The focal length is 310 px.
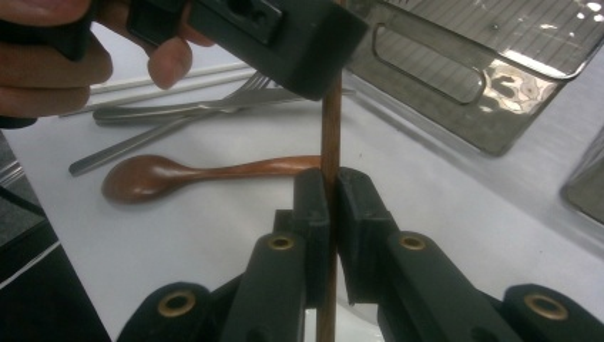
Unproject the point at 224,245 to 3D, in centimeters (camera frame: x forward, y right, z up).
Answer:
(20.9, -5.2, -5.0)

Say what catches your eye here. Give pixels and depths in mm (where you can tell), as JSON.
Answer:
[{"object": "wooden spoon", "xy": [185, 174], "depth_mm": 232}, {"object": "fork", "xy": [146, 136], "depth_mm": 260}, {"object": "brown chopstick", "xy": [328, 128]}]

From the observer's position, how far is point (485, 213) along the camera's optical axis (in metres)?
0.203

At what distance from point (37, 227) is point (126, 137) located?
0.719ft

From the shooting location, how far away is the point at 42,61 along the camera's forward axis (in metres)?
0.138

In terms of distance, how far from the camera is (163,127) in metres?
0.262

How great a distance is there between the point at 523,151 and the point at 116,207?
30.3cm

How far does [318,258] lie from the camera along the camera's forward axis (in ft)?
0.238

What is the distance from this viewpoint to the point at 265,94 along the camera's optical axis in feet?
0.832

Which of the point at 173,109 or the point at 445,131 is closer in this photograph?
the point at 445,131

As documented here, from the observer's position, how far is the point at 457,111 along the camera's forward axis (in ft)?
0.704

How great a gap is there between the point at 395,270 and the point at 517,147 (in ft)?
0.707

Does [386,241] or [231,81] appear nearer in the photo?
[386,241]

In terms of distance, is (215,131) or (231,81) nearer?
(215,131)

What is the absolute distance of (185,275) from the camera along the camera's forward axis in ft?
0.663

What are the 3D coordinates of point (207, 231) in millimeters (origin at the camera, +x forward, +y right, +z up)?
(216, -66, -42)

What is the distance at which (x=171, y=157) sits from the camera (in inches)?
9.84

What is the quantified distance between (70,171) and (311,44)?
10.42 inches
